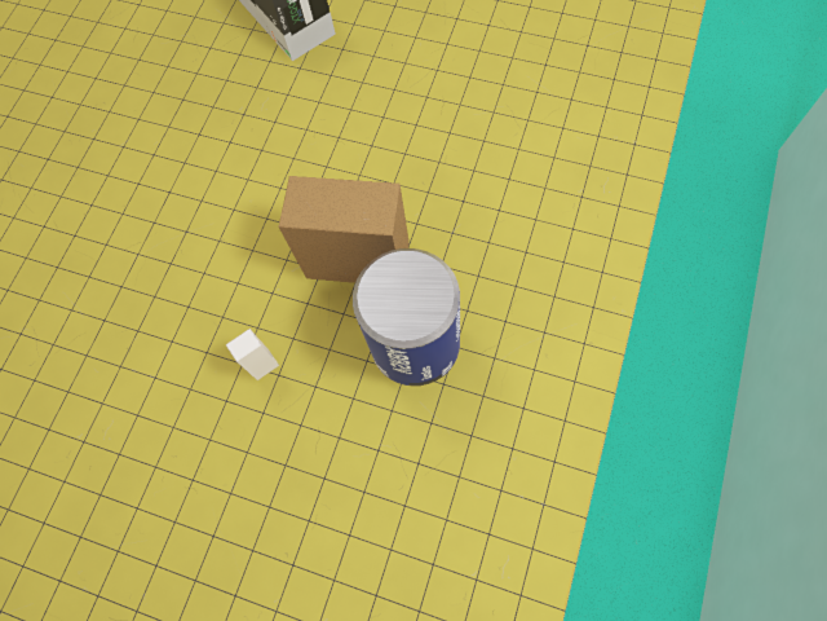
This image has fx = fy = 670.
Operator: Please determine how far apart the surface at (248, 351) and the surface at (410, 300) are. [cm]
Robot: 13.8 cm
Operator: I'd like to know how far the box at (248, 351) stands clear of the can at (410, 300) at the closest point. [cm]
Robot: 7.8 cm
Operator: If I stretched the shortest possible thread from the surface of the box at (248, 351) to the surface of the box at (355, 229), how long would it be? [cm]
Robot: 7.1 cm
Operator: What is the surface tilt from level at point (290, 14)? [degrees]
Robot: 90°
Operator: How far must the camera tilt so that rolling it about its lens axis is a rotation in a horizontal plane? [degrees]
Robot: 21°
